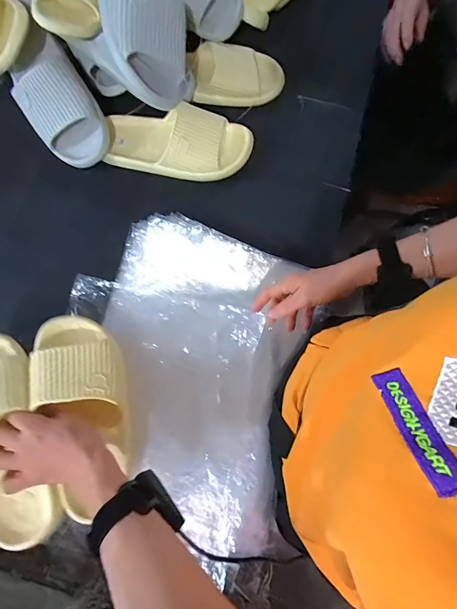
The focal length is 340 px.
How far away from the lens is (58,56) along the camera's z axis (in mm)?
531

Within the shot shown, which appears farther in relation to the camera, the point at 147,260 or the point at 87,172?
the point at 87,172

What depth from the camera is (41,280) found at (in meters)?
0.58

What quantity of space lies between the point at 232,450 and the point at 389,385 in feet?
1.08

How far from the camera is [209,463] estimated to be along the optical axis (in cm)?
45.8

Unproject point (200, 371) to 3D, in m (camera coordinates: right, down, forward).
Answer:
(-0.040, 0.096, 0.482)

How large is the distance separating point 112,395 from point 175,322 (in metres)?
0.14

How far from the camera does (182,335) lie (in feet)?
1.64

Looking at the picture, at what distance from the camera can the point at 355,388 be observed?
0.729 feet

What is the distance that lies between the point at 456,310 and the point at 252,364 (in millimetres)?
332

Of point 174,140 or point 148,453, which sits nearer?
point 148,453

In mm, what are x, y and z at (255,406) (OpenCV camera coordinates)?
(38, 140, 466)

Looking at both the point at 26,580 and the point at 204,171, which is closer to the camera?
the point at 26,580

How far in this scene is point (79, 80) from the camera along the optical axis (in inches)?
21.55

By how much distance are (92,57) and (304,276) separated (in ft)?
1.63

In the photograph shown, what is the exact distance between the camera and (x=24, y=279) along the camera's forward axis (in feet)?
1.90

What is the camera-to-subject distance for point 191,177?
58.4 centimetres

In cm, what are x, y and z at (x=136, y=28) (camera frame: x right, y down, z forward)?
(-12.7, -38.3, 46.9)

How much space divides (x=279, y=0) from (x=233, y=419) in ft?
2.55

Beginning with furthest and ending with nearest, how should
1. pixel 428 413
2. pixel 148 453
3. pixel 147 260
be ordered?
pixel 147 260
pixel 148 453
pixel 428 413

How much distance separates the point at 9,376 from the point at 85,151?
376 millimetres

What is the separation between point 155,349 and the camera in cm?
49.7

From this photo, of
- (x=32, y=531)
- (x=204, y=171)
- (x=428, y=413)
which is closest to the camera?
(x=428, y=413)
